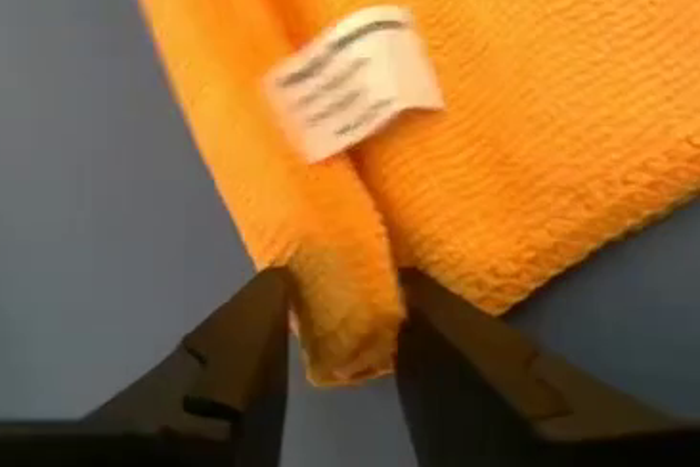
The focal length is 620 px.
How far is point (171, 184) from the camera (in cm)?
14.9
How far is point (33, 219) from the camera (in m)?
0.177
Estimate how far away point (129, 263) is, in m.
0.153
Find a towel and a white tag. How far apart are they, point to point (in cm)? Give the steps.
Towel: at (582, 54), depth ≈ 9.5 cm
White tag: at (354, 85), depth ≈ 10.6 cm
Offset in the image plane ≈ 3.4 cm
Depth offset = 10.6 - 9.5 = 1.1 cm
Straight-line distance = √(offset in the image plane² + depth offset²) = √(3.4² + 1.1²) = 3.6 cm
